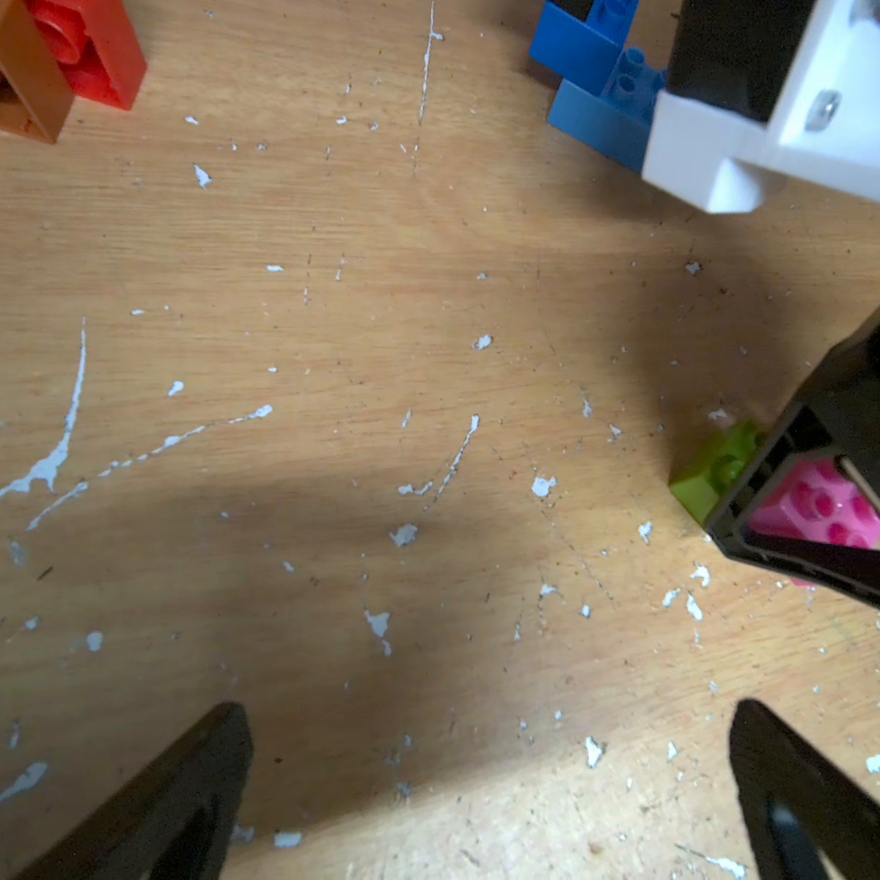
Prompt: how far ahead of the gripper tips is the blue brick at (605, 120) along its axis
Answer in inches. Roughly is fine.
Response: 7in

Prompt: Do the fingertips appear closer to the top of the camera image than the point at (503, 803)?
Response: yes

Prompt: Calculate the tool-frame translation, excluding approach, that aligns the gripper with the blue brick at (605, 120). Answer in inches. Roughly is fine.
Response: 2in right; 4in up

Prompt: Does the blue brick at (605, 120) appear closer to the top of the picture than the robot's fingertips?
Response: yes

